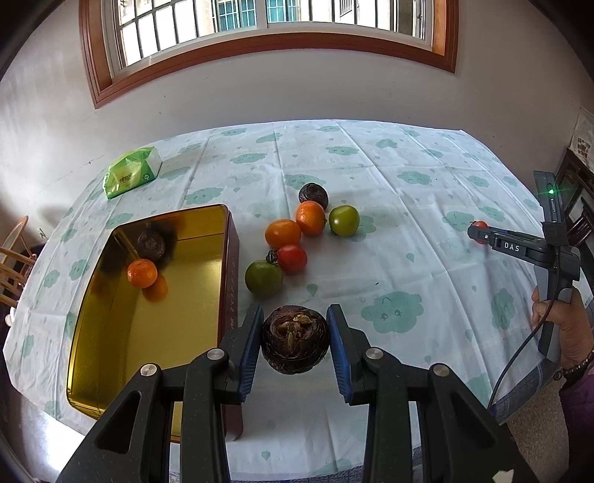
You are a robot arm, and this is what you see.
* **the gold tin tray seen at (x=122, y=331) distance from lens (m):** 0.195
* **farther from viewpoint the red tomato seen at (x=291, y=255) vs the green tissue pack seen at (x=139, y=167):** green tissue pack
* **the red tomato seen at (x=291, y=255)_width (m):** 0.030
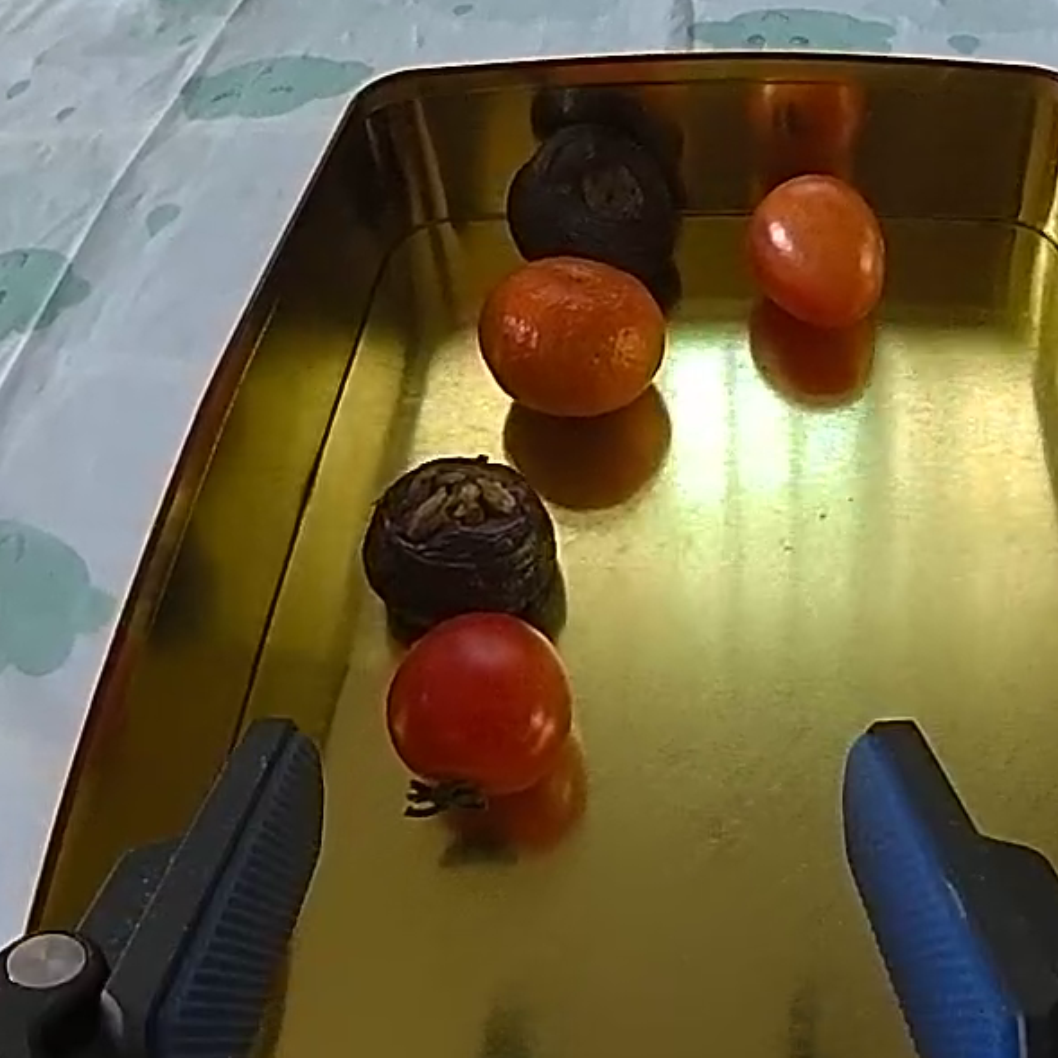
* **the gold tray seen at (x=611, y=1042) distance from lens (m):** 0.158
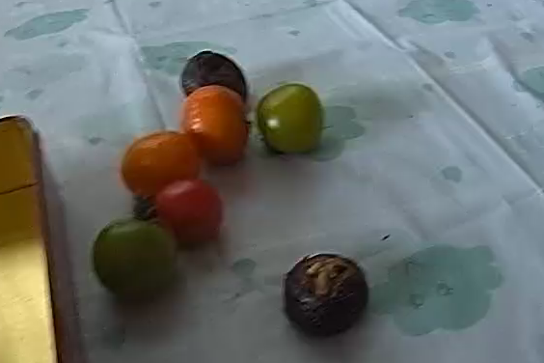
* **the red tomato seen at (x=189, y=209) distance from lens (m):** 0.265
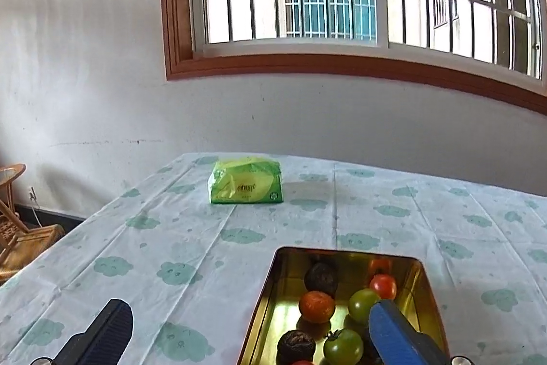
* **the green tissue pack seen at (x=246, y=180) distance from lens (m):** 0.534
